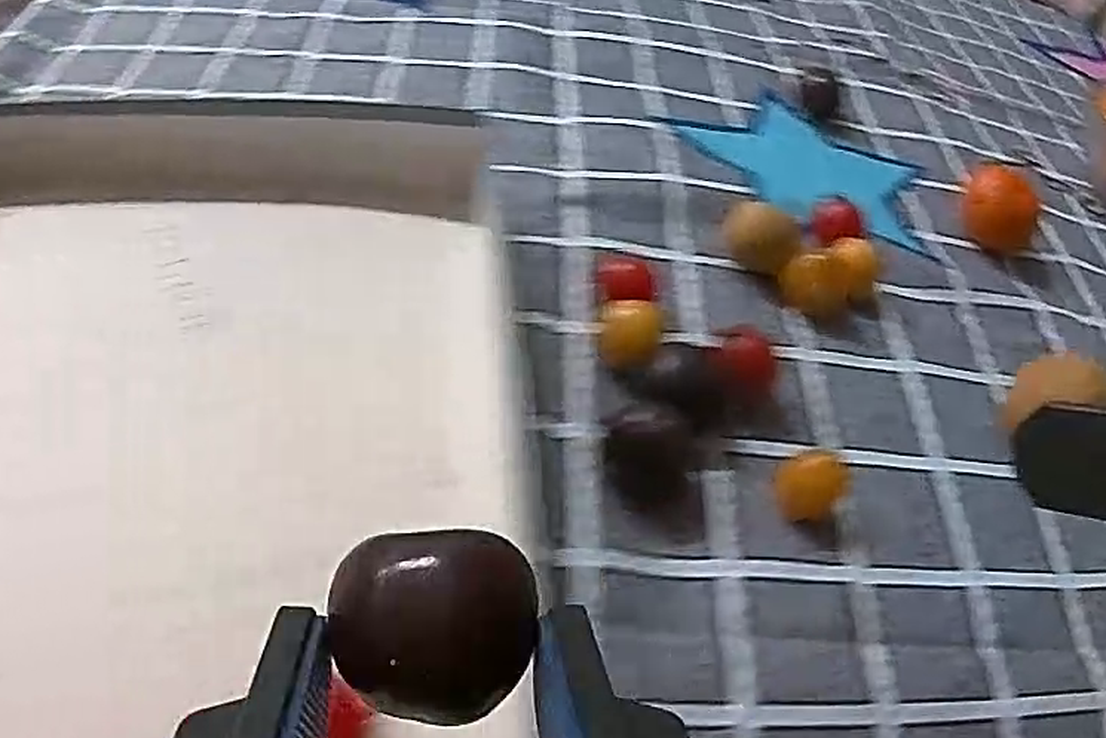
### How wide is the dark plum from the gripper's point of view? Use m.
0.028 m

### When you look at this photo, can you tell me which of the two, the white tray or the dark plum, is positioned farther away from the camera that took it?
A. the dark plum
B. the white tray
B. the white tray

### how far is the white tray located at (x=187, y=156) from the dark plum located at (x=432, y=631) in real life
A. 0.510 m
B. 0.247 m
B. 0.247 m

